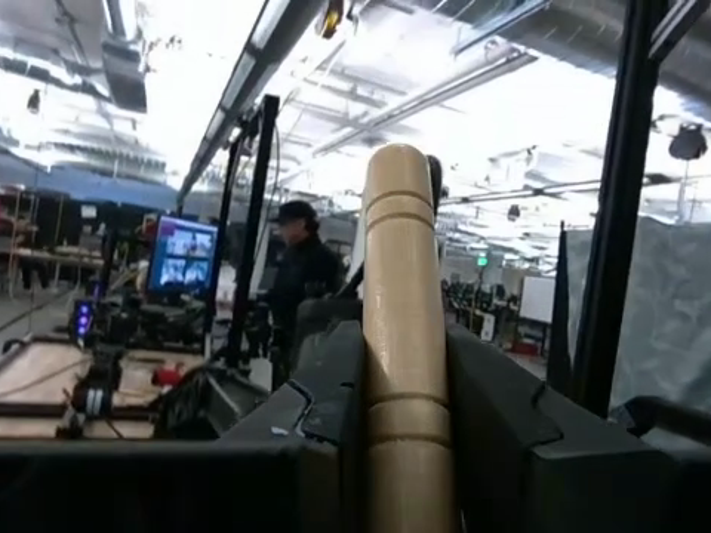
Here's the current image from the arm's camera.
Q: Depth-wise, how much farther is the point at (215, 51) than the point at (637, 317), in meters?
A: 2.41m
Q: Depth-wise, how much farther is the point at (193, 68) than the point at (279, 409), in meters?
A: 4.32m
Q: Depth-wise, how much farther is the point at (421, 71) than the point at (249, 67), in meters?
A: 0.64m
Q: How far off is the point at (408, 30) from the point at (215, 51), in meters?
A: 1.70m
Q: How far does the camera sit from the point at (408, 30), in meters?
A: 3.46m
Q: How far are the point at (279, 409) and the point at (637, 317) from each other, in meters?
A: 1.91m
